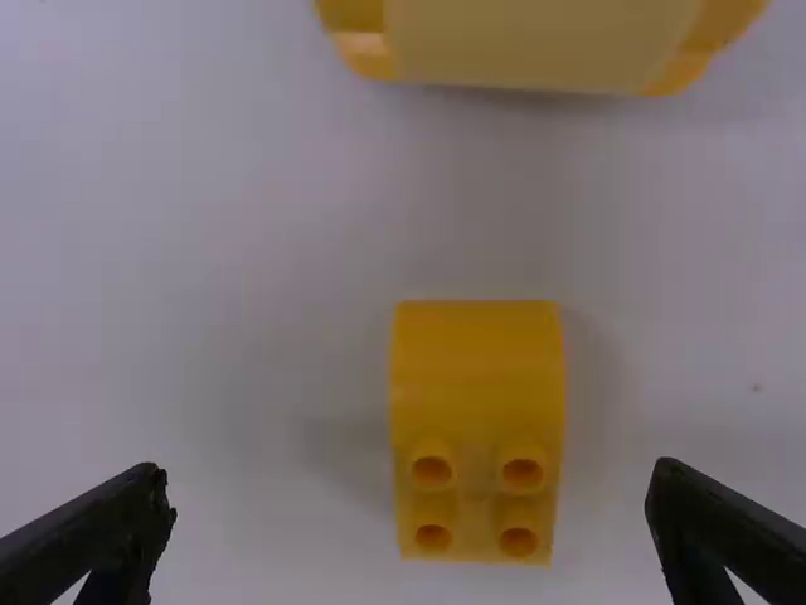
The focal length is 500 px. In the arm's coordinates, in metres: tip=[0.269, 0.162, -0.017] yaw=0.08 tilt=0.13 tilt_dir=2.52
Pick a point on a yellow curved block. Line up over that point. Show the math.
Yellow curved block: pixel (477, 430)
Spot straight below the gripper: (408, 489)
Offset right in the image ≈ 0.012 m
Offset up in the image ≈ 0.017 m
Image right, in the arm's axes = (cos(yaw), sin(yaw)) = (cos(0.08), sin(0.08)) = (0.997, 0.080)
Image up, in the arm's axes = (-sin(yaw), cos(yaw)) = (-0.080, 0.997)
Move = offset right × image right + offset up × image up = 0.012 × (0.997, 0.080) + 0.017 × (-0.080, 0.997) = (0.011, 0.018) m
New position = tip + move = (0.269, 0.162) + (0.011, 0.018) = (0.280, 0.180) m
Distance to move = √(0.011² + 0.018²) = 0.021 m
Lined up to begin with (within 0.02 m)? 0.021 ≥ 0.02, so no
